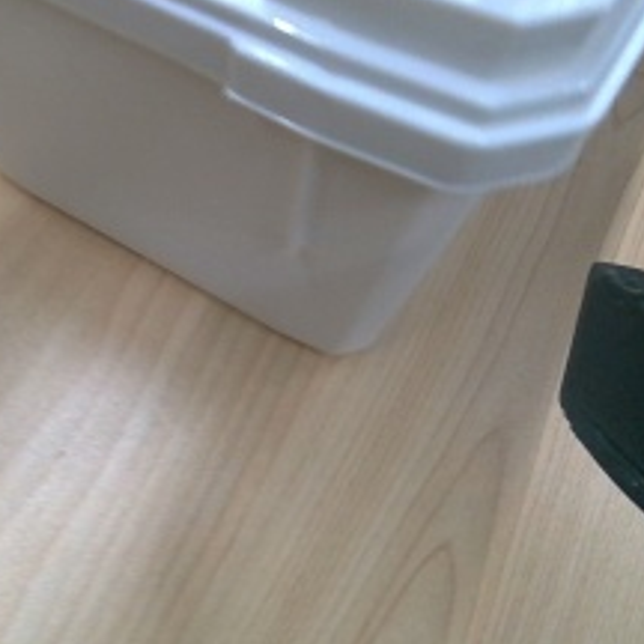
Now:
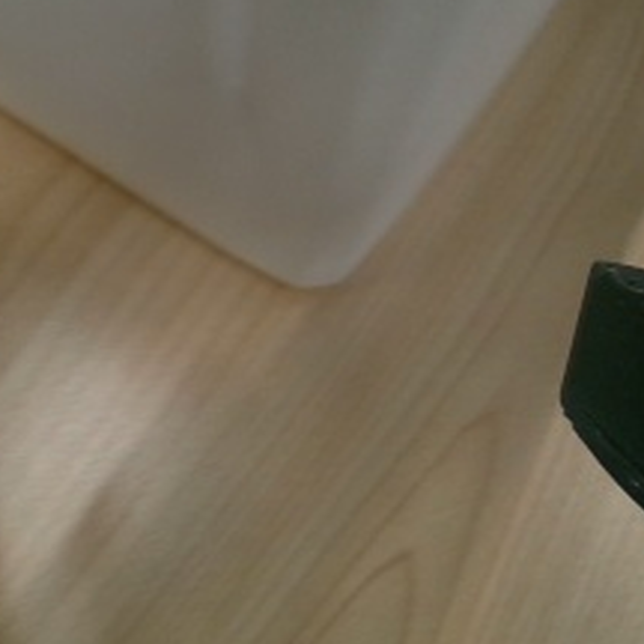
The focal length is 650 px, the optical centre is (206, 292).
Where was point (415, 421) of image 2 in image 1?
[442, 442]
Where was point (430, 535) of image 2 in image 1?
[462, 527]
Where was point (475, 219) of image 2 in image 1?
[471, 272]
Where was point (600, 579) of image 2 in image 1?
[588, 547]
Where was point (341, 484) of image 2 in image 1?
[392, 496]
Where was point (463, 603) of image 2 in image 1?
[491, 576]
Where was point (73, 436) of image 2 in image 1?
[183, 480]
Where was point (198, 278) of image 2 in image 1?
[260, 343]
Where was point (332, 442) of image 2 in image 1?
[381, 464]
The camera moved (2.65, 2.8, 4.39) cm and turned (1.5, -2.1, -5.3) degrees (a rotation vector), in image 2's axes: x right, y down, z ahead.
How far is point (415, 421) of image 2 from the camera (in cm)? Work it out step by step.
Same point in image 1: (442, 442)
Lens distortion: small
Corrected for the turn = (442, 442) rotated by (-1.5, 2.1, 5.3) degrees = (455, 485)
Disparity in y = 485 - 421 = 64 px
Pixels from centre = 485 - 292 = 193 px
Depth = (focal length * move down - pixels from centre * move ahead) / disparity = (650 * 2.8 - 193 * 4.39) / 64 = (1820 - 847.27) / 64 = 972.73 / 64 = 15.2 cm
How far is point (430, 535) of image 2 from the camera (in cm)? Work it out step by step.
Same point in image 1: (462, 527)
Lens distortion: small
Corrected for the turn = (462, 527) rotated by (-1.5, 2.1, 5.3) degrees = (468, 575)
Disparity in y = 575 - 535 = 40 px
Pixels from centre = 575 - 292 = 283 px
Depth = (focal length * move down - pixels from centre * move ahead) / disparity = (650 * 2.8 - 283 * 4.39) / 40 = (1820 - 1242.37) / 40 = 577.63 / 40 = 14.4 cm
